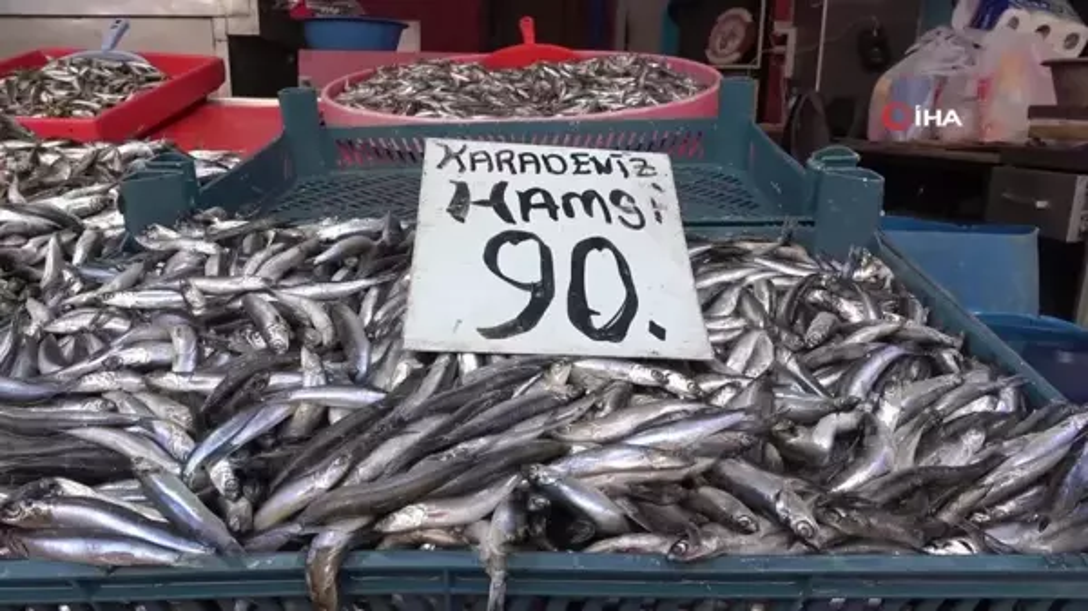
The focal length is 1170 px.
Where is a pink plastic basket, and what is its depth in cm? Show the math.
Position in the image: (648, 113)
Edges: (321, 109), (717, 91)
Size in the image = √((717 - 321)² + (109 - 91)²) = 396 px
Actual size ≈ 39.2 cm
Distance = focal length × actual size / size in the image = 1170 × 39.2 / 396 = 115.8 cm
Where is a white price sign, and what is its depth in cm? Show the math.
Position in the image: (550, 256)
Edges: (416, 234), (691, 281)
Size in the image = √((691 - 416)² + (281 - 234)²) = 279 px
Actual size ≈ 17.6 cm
Distance = focal length × actual size / size in the image = 1170 × 17.6 / 279 = 73.8 cm
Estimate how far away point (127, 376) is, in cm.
71.4
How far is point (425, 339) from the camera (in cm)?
68.6
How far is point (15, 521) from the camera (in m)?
0.60
